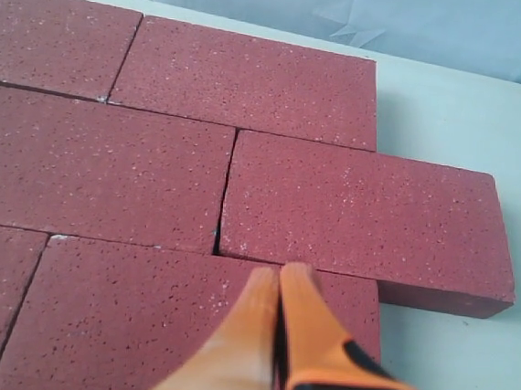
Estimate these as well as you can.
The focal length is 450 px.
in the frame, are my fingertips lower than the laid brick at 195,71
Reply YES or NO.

YES.

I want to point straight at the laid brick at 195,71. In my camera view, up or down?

up

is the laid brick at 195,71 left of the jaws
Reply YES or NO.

YES.

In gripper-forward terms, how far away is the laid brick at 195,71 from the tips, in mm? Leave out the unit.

323

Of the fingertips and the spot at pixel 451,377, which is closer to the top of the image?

The fingertips.

